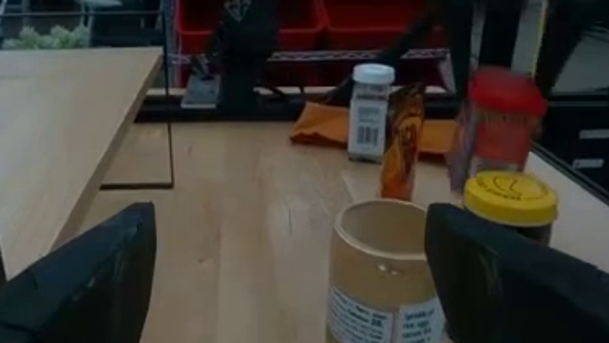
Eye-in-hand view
- Pick the farther one: the spot at column 415, row 61 or the spot at column 75, row 98.
- the spot at column 415, row 61
- Estimate how far from the lens the spot at column 485, row 196 is. Use inches.
- 12 inches
- which is nearer, the spot at column 8, row 258 or the spot at column 87, row 195
- the spot at column 8, row 258
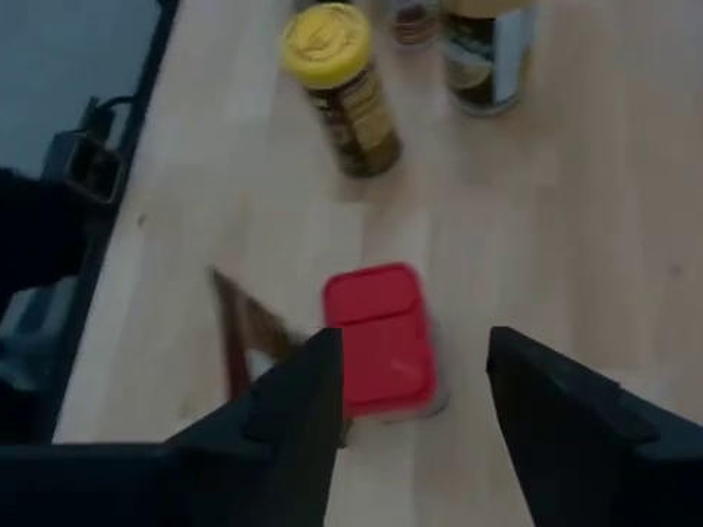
- Pick the farther one: the spot at column 494, row 220 or the spot at column 182, row 78.
- the spot at column 182, row 78
- Estimate how far from the lens the spot at column 582, row 305 is. Use inches.
- 11 inches
- which is nearer, the spot at column 88, row 356 or the spot at column 237, row 100
- the spot at column 88, row 356
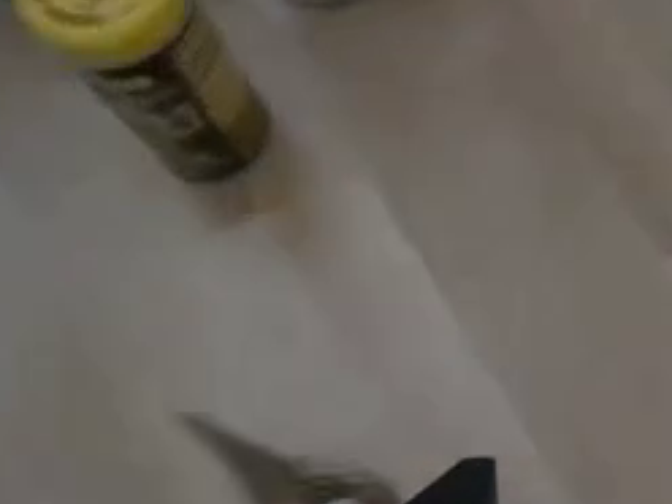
- Estimate how far from the lens the spot at column 345, row 340 is. Use inches.
- 14 inches
